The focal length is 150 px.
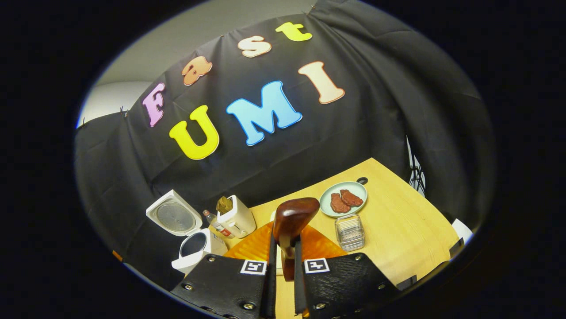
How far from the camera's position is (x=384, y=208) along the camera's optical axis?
38.2 cm

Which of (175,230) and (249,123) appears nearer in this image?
(175,230)

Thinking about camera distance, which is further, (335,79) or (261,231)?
(335,79)

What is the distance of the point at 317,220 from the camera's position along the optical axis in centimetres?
51.7

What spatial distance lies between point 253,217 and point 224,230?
7.42 inches

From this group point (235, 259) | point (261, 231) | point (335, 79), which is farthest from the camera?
point (335, 79)

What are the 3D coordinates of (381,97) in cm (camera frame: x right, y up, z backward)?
(55.7, 42.3, -59.2)

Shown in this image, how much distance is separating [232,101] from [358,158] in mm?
831

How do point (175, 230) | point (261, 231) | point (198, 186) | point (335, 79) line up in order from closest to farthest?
point (261, 231) < point (175, 230) < point (335, 79) < point (198, 186)

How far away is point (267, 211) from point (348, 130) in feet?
2.25

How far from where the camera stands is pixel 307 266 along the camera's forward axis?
2.37 inches

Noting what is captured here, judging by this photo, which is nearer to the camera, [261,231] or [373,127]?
[261,231]

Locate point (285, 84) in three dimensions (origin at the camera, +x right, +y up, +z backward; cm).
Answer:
(0.7, 48.6, -67.3)

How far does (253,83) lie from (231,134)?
35.5 centimetres

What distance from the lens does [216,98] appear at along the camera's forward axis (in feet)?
2.17

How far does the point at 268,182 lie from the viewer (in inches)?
33.54

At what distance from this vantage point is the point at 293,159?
0.81m

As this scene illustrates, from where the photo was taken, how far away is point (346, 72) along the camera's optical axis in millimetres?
616

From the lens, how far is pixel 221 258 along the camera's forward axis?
62 mm

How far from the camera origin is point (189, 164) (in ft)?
2.50

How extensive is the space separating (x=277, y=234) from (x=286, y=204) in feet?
0.11

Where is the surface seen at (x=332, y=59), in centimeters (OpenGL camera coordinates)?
(28.9, 70.0, -59.6)

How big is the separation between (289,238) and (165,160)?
1052 mm
